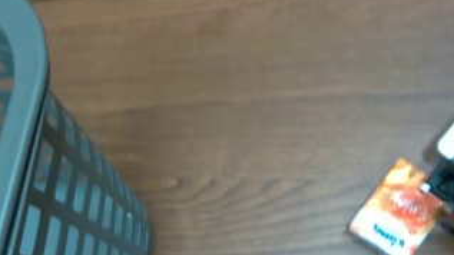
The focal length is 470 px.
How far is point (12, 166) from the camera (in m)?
0.203
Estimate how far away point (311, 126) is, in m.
0.462
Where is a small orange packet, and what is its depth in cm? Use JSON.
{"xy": [393, 222], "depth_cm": 38.5}
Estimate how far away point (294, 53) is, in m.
0.495
